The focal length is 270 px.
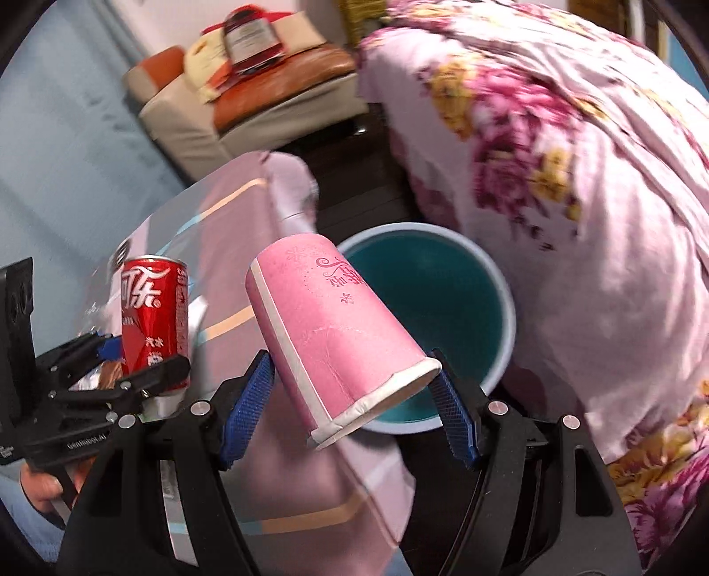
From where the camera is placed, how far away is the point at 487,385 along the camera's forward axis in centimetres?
21.8

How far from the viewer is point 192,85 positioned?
900mm

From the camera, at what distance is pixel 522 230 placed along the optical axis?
0.25 metres

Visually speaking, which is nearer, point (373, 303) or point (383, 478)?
point (373, 303)

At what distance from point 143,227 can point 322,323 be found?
1.875ft

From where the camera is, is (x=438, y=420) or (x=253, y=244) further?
(x=253, y=244)

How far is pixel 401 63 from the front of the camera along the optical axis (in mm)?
357

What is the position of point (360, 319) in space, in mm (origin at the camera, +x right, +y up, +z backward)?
(4, -12, -98)

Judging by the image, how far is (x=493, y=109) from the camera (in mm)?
226

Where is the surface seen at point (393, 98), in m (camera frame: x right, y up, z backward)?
(0.088, 0.379, -0.450)

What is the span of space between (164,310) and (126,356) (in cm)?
4.7

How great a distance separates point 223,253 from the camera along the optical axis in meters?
0.32

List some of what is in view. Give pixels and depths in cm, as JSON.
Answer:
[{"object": "pink striped cloth", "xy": [248, 213], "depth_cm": 34.0}, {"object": "bin", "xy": [443, 288], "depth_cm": 39.0}, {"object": "can", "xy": [151, 301], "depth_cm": 14.3}]

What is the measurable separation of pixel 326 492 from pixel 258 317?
0.16 m

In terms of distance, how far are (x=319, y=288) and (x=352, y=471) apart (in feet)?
0.70

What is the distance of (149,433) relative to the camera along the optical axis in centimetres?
6.2

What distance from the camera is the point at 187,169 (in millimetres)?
1009

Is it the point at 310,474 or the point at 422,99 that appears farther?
the point at 422,99
